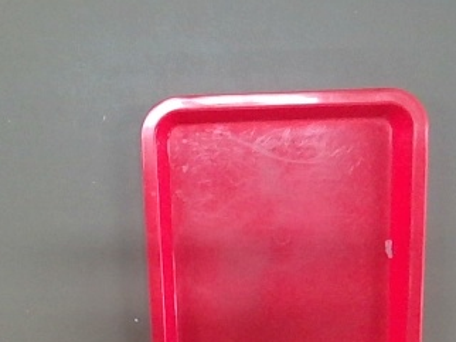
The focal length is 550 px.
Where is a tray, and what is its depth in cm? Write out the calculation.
Position in the image: (286, 260)
Endpoints: (148, 266), (424, 258)
Apparent span = sqrt((424 - 148)^2 + (266 - 258)^2) = 276 px
Actual span: about 26.6 cm
Distance from the camera = focal length * actual span / apparent span = 550 * 26.6 / 276 = 53.0 cm
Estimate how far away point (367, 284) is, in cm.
55.6
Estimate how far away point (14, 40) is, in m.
0.520
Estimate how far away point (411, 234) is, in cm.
52.4
